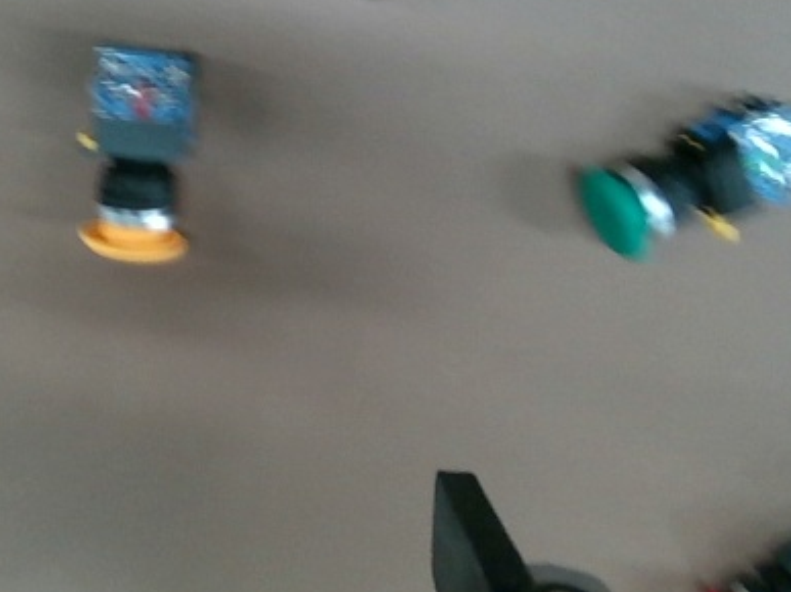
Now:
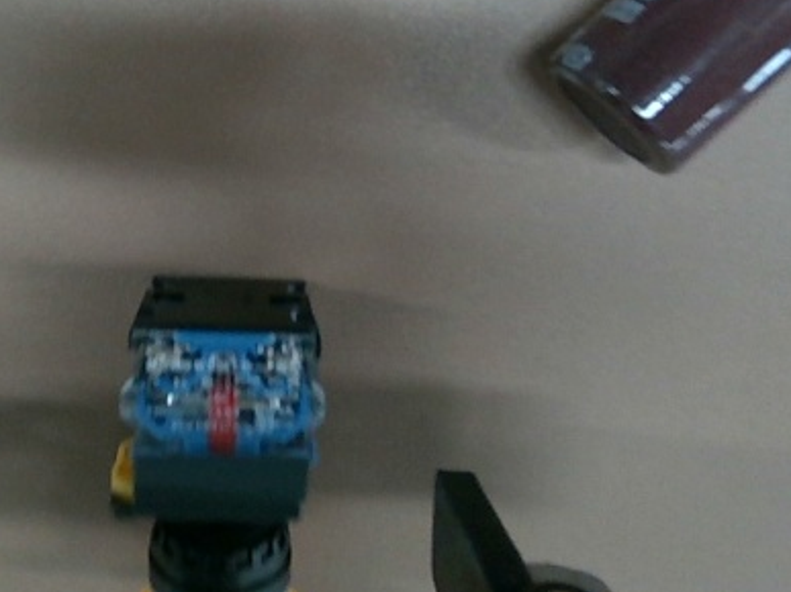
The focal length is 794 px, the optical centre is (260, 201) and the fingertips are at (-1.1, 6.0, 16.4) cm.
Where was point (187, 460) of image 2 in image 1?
[124, 122]
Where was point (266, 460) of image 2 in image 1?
[166, 126]
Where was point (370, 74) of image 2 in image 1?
out of view
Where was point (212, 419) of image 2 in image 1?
[137, 100]
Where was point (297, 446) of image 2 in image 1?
[180, 120]
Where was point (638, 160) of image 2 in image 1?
out of view
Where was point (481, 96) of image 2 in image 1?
out of view
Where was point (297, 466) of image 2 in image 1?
[182, 132]
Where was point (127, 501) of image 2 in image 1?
[90, 149]
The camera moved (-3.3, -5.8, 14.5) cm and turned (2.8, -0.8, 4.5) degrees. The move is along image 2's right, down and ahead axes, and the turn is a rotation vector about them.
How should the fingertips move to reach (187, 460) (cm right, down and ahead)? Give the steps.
Match in image 1: (124, 122)
Lens distortion: small
With the camera's turn undone = (124, 122) rotated by (-2.8, 0.8, -4.5) degrees = (132, 172)
Shift in y = 172 - 460 = -288 px
Pixels from centre = 172 - 201 = -29 px
Depth = (focal length * move down - pixels from centre * move ahead) / shift = (794 * (-5.8) - (-29) * 14.5) / (-288) = (-4605.2 - (-420.5)) / (-288) = -4184.7 / (-288) = 14.5 cm
Right of the camera = (x - centre x) * depth / focal length = (187 - 260) * 14.5 / 794 = -1.3 cm
Down from the camera = (y - centre y) * depth / focal length = (460 - 201) * 14.5 / 794 = 4.7 cm
From the fingertips = (right, down, depth) - fingertips = (-1.3, 4.7, 14.5) - (-1.1, 6.0, 16.4) = (-0.2, -1.3, -1.9) cm
Between the fingers? maybe
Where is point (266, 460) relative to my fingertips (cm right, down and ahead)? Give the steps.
Match in image 1: (166, 126)
Lens distortion: small
With the camera's turn undone = (166, 126) rotated by (-2.8, 0.8, -4.5) degrees = (173, 172)
Shift in y = 172 - 460 = -288 px
Pixels from centre = 172 - 201 = -29 px
Depth = (focal length * move down - pixels from centre * move ahead) / shift = (794 * (-5.8) - (-29) * 14.5) / (-288) = (-4605.2 - (-420.5)) / (-288) = -4184.7 / (-288) = 14.5 cm
Right of the camera = (x - centre x) * depth / focal length = (266 - 260) * 14.5 / 794 = 0.1 cm
Down from the camera = (y - centre y) * depth / focal length = (460 - 201) * 14.5 / 794 = 4.7 cm
From the fingertips = (right, down, depth) - fingertips = (0.1, 4.7, 14.5) - (-1.1, 6.0, 16.4) = (1.2, -1.3, -1.9) cm
Between the fingers? maybe
